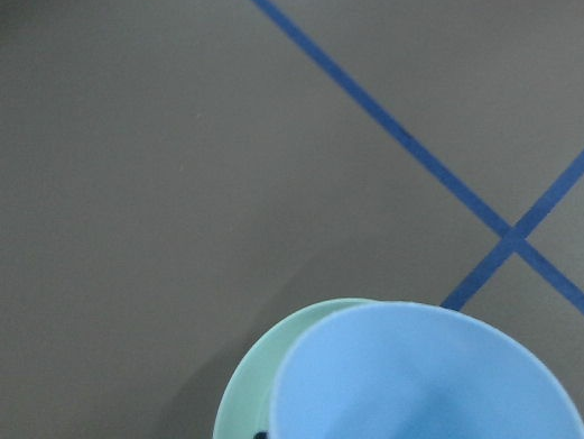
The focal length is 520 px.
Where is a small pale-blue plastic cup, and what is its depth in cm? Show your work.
Pixel: (382, 371)
Endpoints: (279, 370), (547, 370)
Apparent size = 547 − 279 = 268 px
Actual size ≈ 9.2 cm
Depth = focal length × actual size / apparent size = 520 × 9.2 / 268 = 17.9 cm
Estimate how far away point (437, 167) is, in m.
0.349
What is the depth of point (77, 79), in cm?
37.1
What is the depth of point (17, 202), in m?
0.327
